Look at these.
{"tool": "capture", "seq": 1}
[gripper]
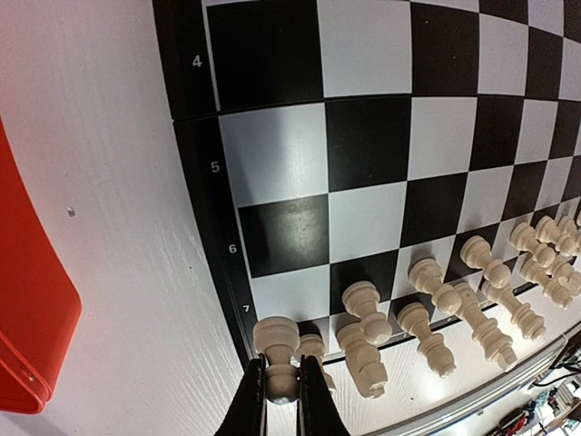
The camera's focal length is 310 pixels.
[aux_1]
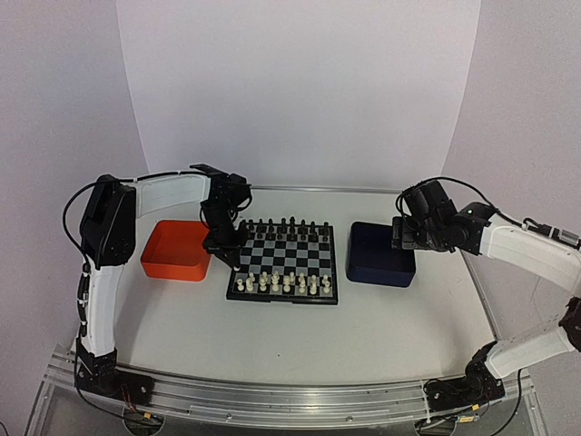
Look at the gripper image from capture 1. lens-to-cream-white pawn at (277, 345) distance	9.3 cm.
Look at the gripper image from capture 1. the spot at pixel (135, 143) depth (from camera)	10.0 cm.
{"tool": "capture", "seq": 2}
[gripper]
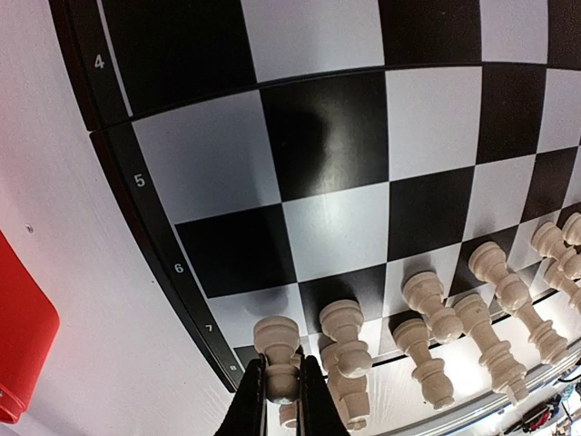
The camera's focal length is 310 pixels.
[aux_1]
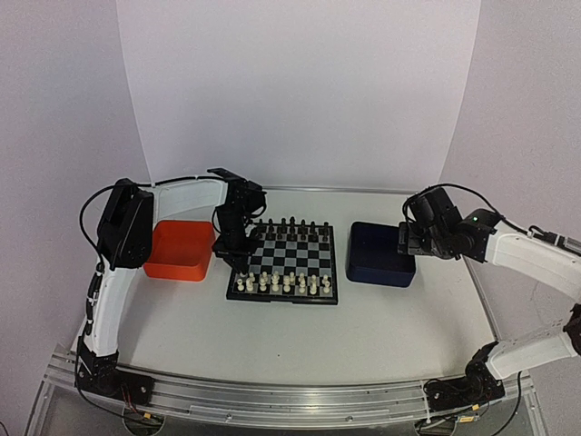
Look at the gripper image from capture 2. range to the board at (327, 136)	7.6 cm.
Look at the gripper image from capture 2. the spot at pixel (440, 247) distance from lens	10.1 cm.
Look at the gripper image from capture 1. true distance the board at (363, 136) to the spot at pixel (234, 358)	14.0 cm.
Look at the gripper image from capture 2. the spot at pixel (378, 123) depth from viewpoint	7.5 cm.
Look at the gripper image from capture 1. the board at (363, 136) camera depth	9.8 cm.
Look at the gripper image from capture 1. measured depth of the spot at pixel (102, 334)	14.2 cm.
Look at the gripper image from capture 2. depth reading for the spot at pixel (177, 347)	14.0 cm.
